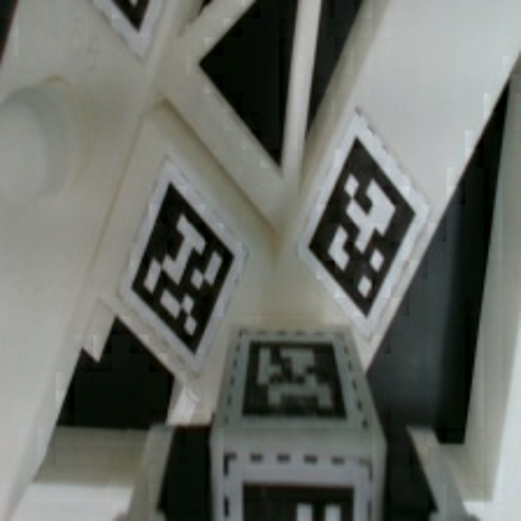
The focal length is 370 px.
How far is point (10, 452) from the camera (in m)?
0.10
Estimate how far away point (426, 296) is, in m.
0.20
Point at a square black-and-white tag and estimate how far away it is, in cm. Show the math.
Position in the image: (184, 266)
Opposite edges: (133, 246), (233, 284)
Span in pixels = sqrt((233 - 133)**2 + (284 - 246)**2) = 107 px
Real span ~ 2.6 cm
Depth = focal length * real span / span in pixels = 370 * 2.6 / 107 = 9.0 cm
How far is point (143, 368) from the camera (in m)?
0.21
